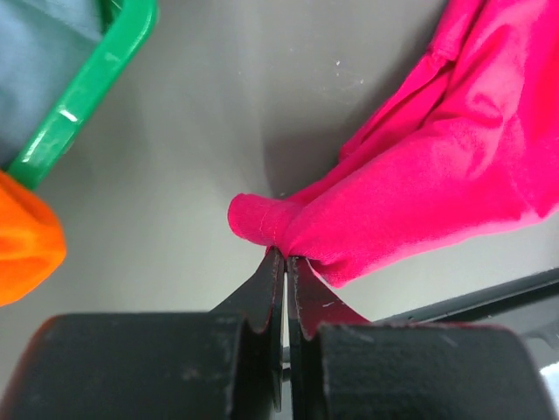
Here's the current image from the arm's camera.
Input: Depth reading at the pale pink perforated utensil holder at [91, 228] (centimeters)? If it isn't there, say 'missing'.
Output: missing
